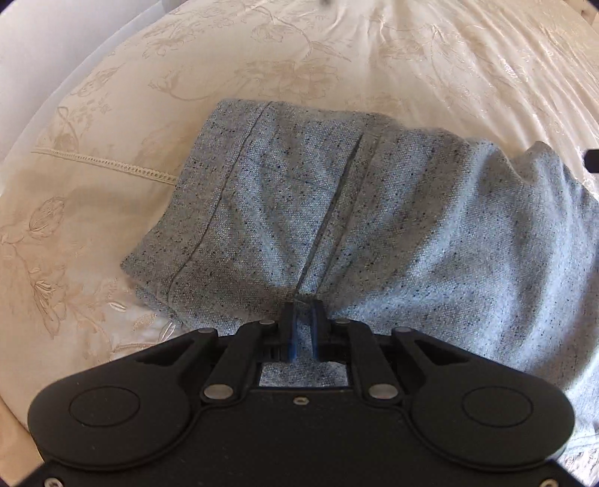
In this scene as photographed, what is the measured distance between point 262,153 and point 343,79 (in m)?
0.124

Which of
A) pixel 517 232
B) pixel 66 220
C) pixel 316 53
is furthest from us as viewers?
pixel 316 53

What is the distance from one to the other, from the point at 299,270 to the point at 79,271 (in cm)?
16.7

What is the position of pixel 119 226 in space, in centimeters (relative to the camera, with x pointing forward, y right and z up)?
(17.6, -13.5, 1.4)

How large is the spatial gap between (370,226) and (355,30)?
270mm

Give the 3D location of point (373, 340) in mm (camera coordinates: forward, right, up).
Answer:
(86, 23, -31)

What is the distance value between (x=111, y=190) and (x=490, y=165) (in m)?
0.275

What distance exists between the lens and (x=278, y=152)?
167 mm

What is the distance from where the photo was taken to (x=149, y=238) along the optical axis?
16.3cm

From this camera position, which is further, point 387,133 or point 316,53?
point 316,53

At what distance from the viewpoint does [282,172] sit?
0.540 feet

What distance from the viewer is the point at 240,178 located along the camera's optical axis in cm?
16.4

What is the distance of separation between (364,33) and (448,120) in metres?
0.158

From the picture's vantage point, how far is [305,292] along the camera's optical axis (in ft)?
0.492

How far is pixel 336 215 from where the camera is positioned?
0.156 m

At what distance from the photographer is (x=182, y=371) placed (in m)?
0.064

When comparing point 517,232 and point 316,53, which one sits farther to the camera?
point 316,53

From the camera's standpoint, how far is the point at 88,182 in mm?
190

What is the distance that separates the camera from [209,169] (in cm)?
16.9

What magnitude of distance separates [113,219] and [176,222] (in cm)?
6.5

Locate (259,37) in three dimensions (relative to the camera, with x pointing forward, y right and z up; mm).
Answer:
(247, -47, 230)

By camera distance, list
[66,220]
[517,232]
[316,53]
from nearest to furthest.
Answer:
[517,232] < [66,220] < [316,53]

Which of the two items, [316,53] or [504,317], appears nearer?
[504,317]
